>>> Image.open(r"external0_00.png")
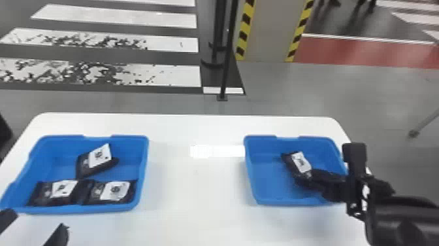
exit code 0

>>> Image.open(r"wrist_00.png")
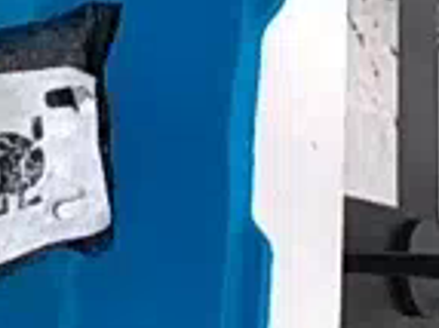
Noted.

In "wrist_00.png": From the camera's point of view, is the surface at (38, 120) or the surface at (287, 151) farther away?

Looks like the surface at (287, 151).

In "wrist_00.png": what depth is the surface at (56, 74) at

21.3 cm, roughly.

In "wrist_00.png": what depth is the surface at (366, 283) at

205.1 cm or so.

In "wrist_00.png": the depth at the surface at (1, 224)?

It's about 19.3 cm away.

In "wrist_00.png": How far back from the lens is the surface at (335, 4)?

It's about 43.4 cm away.

